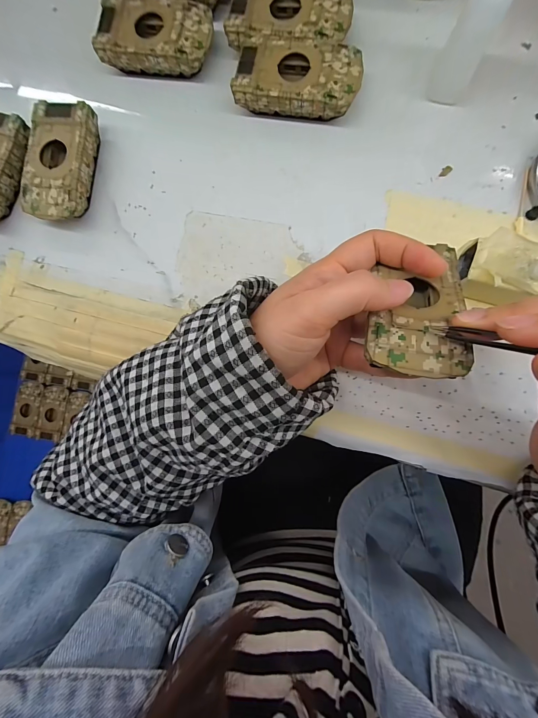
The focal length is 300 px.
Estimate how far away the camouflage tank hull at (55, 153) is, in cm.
26.0
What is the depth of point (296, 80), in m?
0.231
